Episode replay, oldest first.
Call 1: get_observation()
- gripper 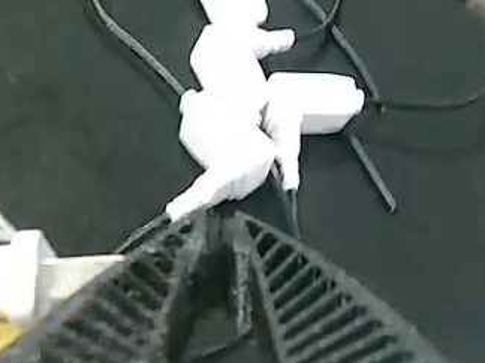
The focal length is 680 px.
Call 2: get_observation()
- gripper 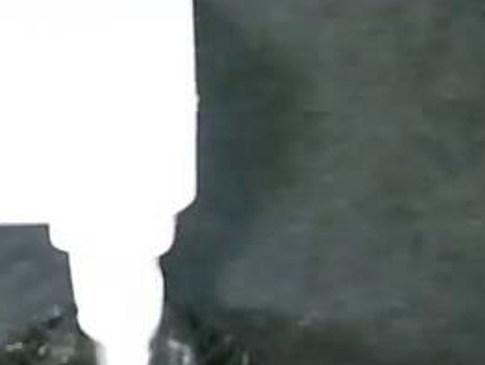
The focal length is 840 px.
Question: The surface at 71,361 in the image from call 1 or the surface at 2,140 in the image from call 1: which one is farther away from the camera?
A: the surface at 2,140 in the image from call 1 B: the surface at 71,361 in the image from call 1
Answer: A

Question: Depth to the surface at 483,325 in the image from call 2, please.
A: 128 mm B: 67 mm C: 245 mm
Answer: A

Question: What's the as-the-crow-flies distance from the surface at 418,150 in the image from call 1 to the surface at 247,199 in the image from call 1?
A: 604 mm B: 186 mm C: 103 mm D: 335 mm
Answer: C

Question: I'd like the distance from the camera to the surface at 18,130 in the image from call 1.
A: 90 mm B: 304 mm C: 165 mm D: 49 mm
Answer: B

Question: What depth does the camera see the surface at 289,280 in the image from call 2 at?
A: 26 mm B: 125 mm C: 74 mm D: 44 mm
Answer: B

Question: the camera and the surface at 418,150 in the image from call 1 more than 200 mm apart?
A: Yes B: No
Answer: A

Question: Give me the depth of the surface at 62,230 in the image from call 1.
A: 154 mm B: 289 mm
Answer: B

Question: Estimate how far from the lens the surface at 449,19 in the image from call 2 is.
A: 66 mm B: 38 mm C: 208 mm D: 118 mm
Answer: D

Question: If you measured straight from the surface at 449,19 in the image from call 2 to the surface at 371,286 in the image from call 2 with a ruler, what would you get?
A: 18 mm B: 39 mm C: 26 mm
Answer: B

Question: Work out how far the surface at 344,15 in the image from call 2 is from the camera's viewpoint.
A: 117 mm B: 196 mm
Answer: A

